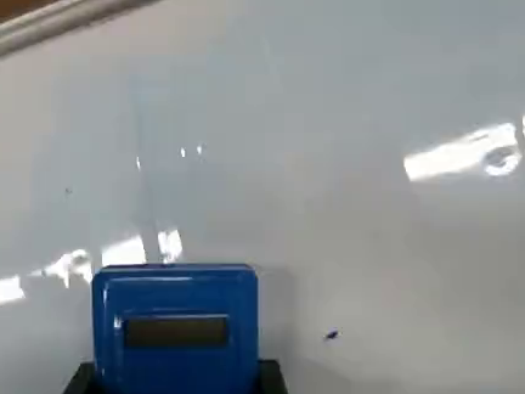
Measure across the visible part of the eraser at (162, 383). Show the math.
Actual span ≈ 4.3 cm
Edge pixels: (100, 384), (254, 382)
Span in pixels = √((254 - 100)² + (384 - 382)²) = 154 px
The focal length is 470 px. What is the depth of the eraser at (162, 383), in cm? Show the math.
Depth = focal length · actual span / span in pixels = 470 · 4.3 / 154 = 13.1 cm
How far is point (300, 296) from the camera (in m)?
0.169
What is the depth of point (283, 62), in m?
0.179
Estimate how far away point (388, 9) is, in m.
0.172
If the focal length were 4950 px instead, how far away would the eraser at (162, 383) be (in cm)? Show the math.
Depth = focal length · actual span / span in pixels = 4950 · 4.3 / 154 = 138.2 cm
